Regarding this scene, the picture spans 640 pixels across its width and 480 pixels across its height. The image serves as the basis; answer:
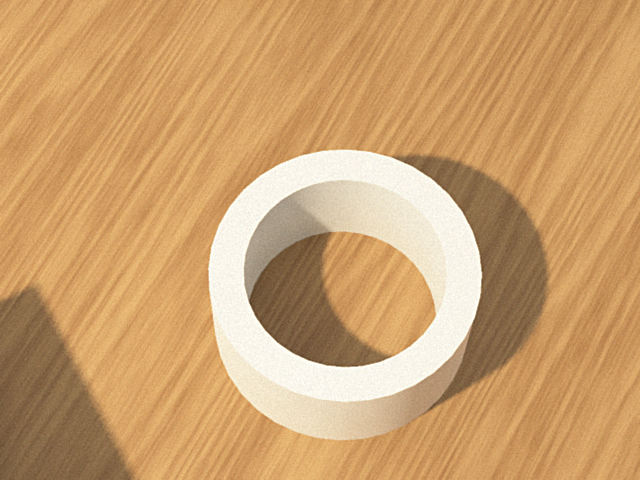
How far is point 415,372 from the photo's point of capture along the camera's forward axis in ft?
1.874

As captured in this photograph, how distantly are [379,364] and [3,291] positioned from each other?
0.535ft

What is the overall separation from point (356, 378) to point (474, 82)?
0.548 ft

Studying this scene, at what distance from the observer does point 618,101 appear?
673 millimetres

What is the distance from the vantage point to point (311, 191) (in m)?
0.607

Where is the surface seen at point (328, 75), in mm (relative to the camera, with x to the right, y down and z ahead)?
(4, -71, 676)

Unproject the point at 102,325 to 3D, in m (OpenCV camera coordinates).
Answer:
(-0.087, 0.034, 0.628)

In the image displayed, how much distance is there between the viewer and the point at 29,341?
2.050 feet

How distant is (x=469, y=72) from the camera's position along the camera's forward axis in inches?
26.68

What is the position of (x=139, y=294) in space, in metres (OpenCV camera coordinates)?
(-0.073, 0.022, 0.634)

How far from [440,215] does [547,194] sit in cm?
7.6

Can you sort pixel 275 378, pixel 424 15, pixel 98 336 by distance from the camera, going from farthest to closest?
pixel 424 15, pixel 98 336, pixel 275 378

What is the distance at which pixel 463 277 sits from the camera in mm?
587

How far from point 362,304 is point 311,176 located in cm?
6.2

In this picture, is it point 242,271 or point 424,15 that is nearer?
point 242,271

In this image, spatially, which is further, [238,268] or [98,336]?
[98,336]

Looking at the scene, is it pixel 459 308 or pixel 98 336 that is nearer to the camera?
pixel 459 308

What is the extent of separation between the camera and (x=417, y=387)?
22.64 inches

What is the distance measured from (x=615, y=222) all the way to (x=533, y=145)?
0.048 metres

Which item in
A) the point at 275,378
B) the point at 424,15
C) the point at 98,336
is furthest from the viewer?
the point at 424,15

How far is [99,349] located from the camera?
24.56 inches

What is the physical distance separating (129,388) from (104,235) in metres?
0.067

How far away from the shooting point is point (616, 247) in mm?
645
